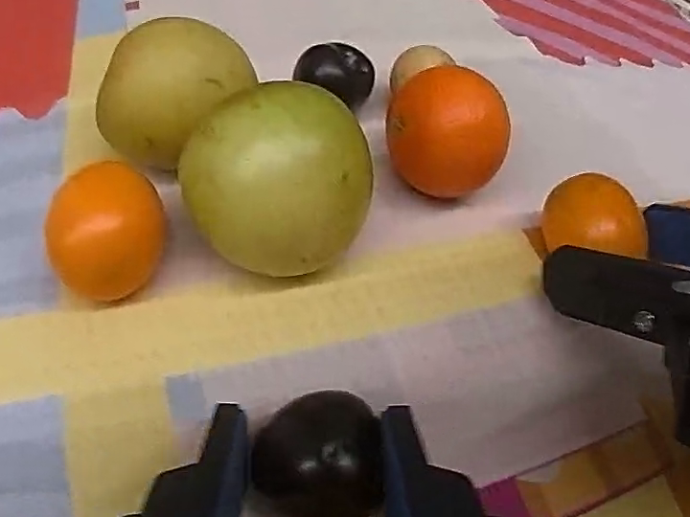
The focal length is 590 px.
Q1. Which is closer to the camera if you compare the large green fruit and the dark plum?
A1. The dark plum.

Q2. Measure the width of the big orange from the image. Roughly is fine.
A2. 36 millimetres.

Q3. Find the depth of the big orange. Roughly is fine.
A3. 157 millimetres.

